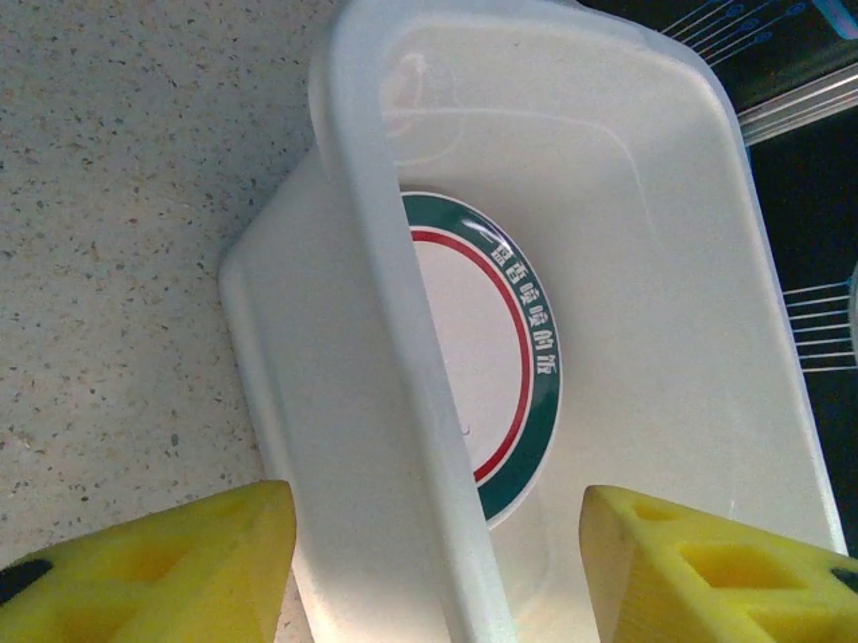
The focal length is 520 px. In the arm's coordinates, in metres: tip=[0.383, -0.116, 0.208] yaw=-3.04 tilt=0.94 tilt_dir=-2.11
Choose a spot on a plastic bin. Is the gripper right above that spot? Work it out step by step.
Plastic bin: pixel (389, 268)
Spot straight below the gripper: (175, 468)
Error right in the image ≈ -0.001 m
Error up in the image ≈ 0.049 m
Image right, in the arm's axes = (cos(yaw), sin(yaw)) = (cos(-3.04), sin(-3.04)) = (-0.995, -0.101)
Image up, in the arm's axes = (-sin(yaw), cos(yaw)) = (0.101, -0.995)
Move = error right × image right + error up × image up = -0.001 × (-0.995, -0.101) + 0.049 × (0.101, -0.995) = (0.006, -0.049) m
Goal = tip + move = (0.383, -0.116) + (0.006, -0.049) = (0.389, -0.165) m
Length of the move = √(0.006² + (-0.049)²) = 0.049 m
Lined up (within 0.02 m)? 0.049 ≥ 0.02, so no
